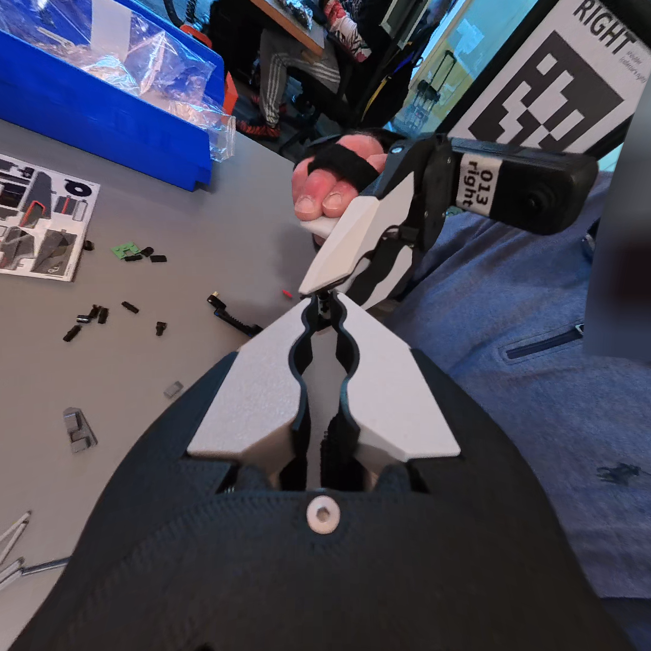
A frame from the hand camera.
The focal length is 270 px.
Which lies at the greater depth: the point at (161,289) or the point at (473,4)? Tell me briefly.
I'd go with the point at (473,4).
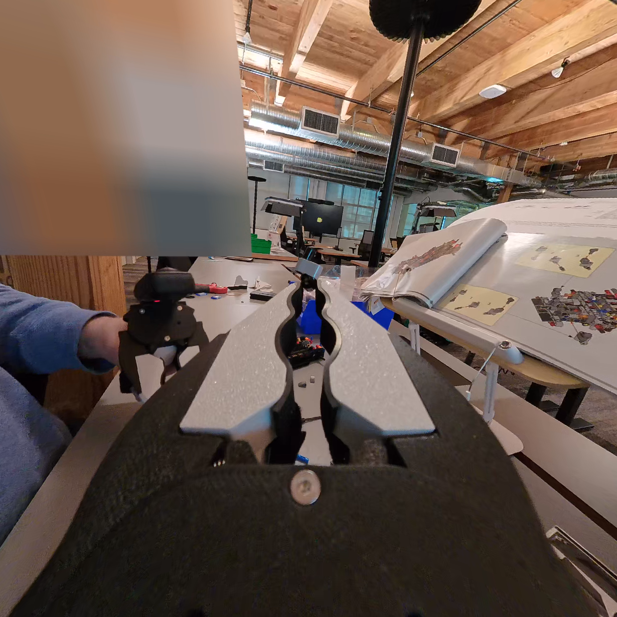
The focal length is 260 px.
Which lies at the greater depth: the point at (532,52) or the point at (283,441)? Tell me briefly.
I'd go with the point at (532,52).
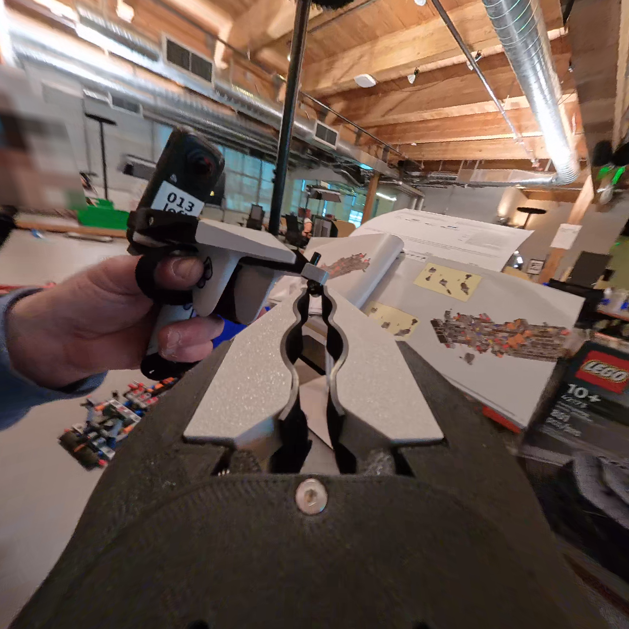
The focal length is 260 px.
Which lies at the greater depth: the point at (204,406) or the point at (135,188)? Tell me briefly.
I'd go with the point at (135,188).
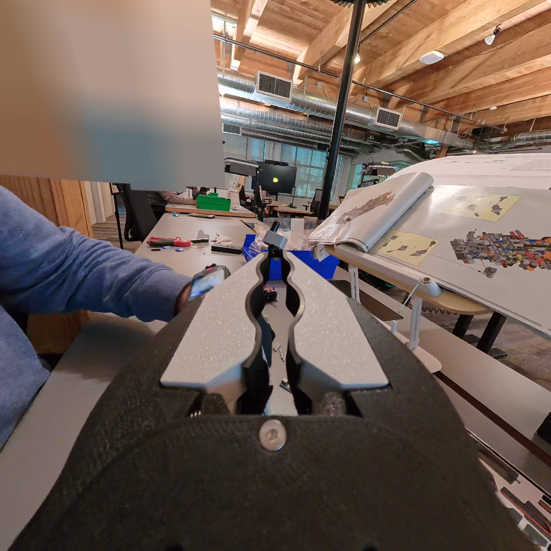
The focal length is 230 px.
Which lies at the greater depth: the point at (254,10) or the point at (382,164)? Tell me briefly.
I'd go with the point at (254,10).
